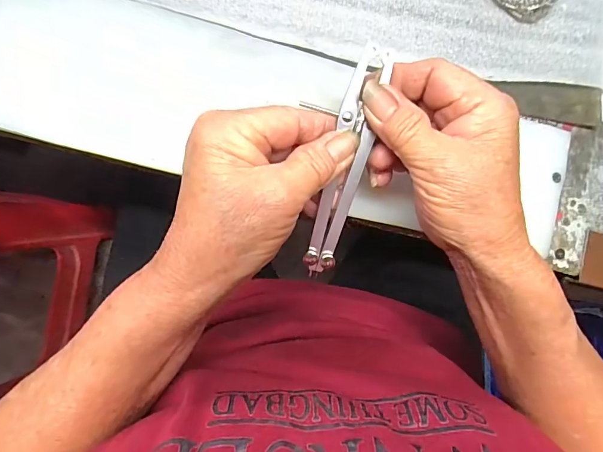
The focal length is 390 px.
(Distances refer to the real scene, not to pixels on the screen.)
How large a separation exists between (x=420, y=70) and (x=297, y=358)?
169mm

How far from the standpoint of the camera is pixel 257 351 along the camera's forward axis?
0.24 meters

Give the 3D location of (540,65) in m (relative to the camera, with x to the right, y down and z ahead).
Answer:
(0.167, -0.112, 0.263)

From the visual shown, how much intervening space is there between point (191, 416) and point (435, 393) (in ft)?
0.38

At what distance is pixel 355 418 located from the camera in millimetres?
176

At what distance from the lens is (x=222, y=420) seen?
16.9 centimetres

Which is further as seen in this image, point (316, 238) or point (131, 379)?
point (316, 238)

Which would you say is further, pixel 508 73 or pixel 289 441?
pixel 508 73

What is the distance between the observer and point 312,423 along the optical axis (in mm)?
173

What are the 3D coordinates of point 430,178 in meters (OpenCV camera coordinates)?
(0.058, -0.021, 0.173)

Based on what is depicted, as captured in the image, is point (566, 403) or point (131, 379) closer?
point (131, 379)

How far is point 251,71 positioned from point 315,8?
0.06 meters

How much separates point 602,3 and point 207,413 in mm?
369

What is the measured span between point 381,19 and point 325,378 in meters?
0.23

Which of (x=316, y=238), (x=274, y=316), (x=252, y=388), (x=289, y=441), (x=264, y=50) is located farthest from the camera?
(x=274, y=316)

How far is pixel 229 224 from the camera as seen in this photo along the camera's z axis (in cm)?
16.2

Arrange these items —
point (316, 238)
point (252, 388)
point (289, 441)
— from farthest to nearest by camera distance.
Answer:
point (316, 238)
point (252, 388)
point (289, 441)

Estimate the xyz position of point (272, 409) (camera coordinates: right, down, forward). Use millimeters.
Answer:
(-13, 82, 178)

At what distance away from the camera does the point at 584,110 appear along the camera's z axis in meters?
0.27

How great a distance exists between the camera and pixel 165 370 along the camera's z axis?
198 mm

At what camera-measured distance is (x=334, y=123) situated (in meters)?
0.19

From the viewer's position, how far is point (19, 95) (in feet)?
0.85

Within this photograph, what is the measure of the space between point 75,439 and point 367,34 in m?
0.27
